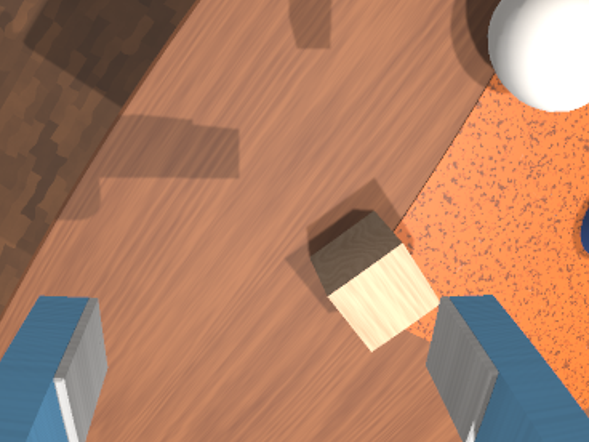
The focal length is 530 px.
Between the ball seen at (x=552, y=44) and the cube seen at (x=373, y=281), the one that comes first in depth is the ball.
Between point (x=143, y=124) and point (x=487, y=271), the one that comes first in depth is point (x=143, y=124).
Between point (x=328, y=15) and point (x=274, y=261), the one that comes first in depth is point (x=328, y=15).
